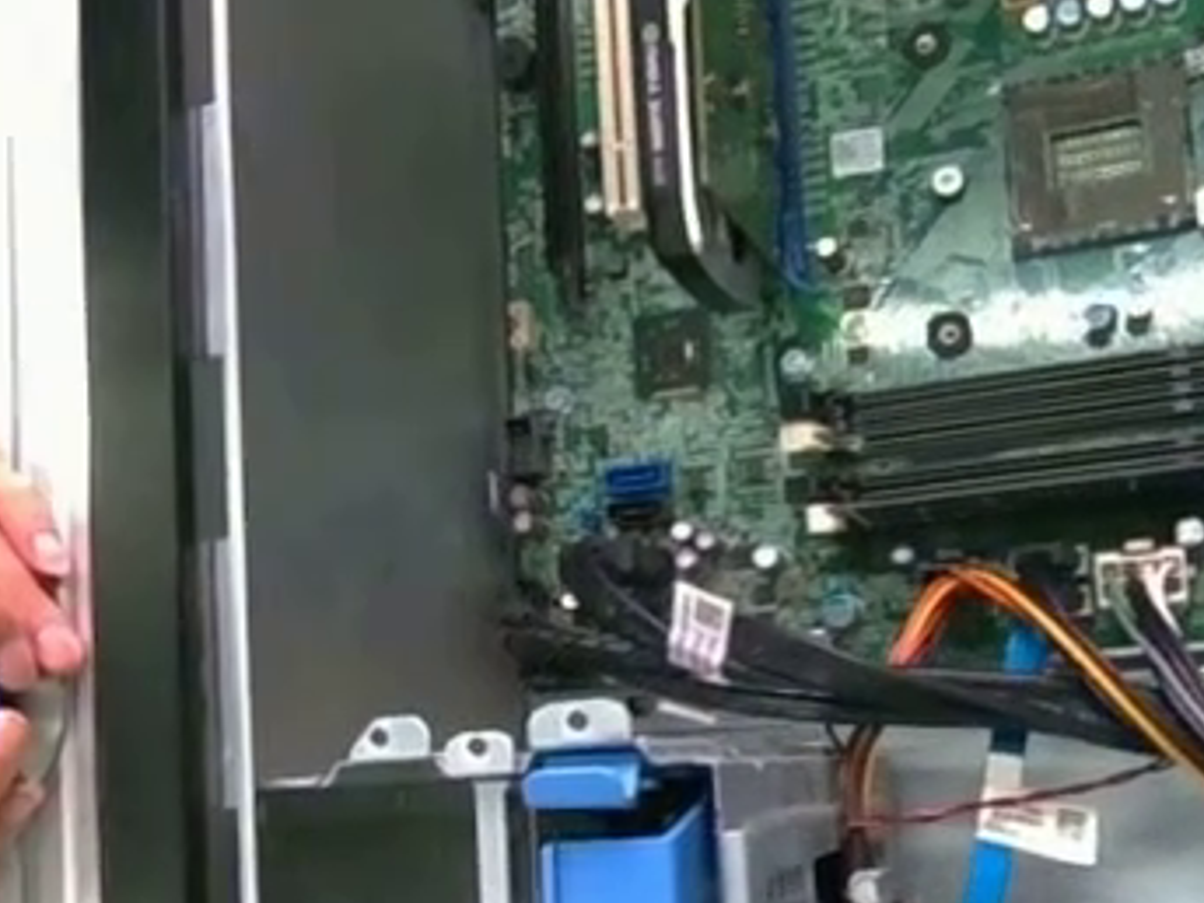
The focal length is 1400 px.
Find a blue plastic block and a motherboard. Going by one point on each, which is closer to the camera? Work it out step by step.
Blue plastic block: pixel (628, 876), depth ≈ 21.5 cm
Motherboard: pixel (1016, 183), depth ≈ 33.7 cm
Compare the depths: 21.5 < 33.7
Closer: blue plastic block
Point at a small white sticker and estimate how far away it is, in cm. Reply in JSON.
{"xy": [698, 614], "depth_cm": 28.5}
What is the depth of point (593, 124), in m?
0.37
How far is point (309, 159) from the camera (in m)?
0.27
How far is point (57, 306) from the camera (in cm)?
47.2
